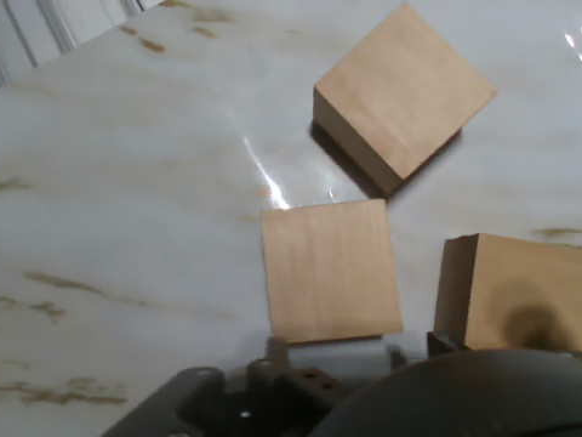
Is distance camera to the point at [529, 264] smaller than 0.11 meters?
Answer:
no
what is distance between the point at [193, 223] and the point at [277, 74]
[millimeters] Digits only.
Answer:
98
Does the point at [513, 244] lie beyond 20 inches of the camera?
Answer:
no
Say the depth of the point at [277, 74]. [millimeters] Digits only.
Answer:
316
